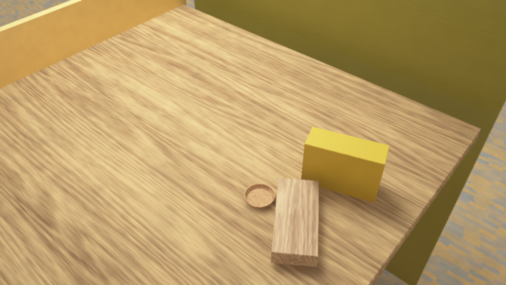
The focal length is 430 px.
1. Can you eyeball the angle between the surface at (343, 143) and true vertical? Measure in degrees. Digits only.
90
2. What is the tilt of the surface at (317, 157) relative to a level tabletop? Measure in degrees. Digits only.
90
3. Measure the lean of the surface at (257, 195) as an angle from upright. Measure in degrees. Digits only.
90
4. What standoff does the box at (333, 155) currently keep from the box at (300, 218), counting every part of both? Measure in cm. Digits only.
1.1
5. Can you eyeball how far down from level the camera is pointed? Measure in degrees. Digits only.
43
